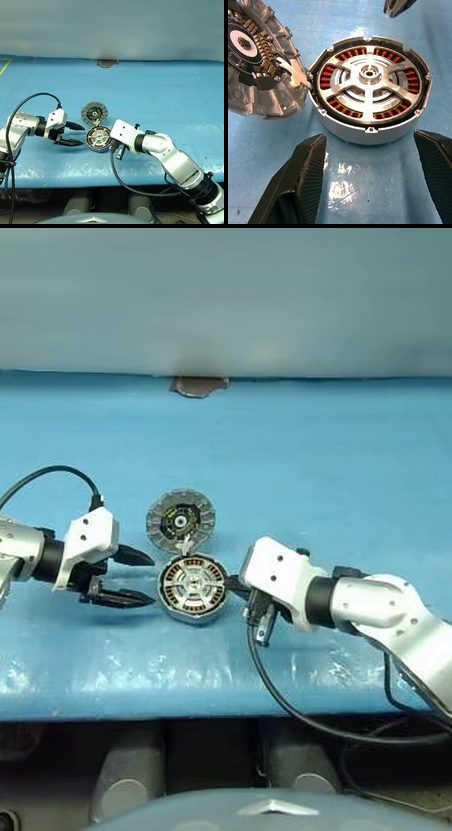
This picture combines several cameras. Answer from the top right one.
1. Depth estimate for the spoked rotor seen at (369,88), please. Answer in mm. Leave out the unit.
127
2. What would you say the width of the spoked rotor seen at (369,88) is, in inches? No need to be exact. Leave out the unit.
3
